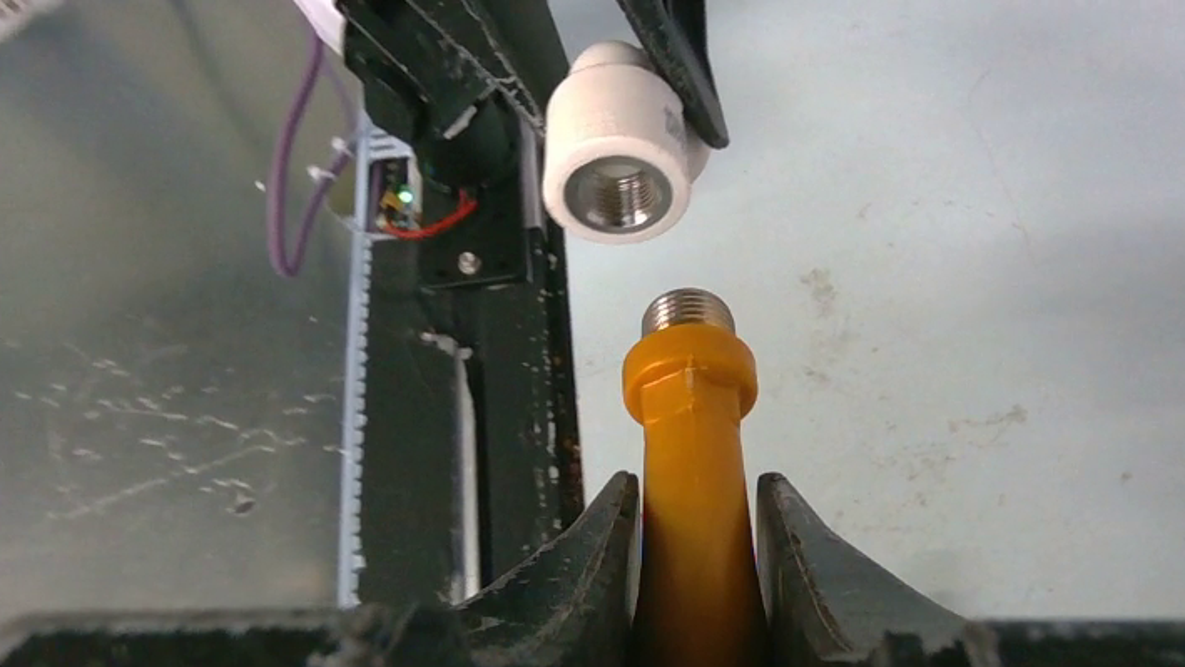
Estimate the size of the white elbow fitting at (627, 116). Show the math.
Real span ~ 5.3 cm
Edge pixels: (621, 242), (632, 45)
Span in pixels = sqrt((632 - 621)**2 + (242 - 45)**2) = 197 px
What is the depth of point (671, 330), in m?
0.139
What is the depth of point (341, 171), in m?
0.513
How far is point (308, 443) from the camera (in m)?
0.438
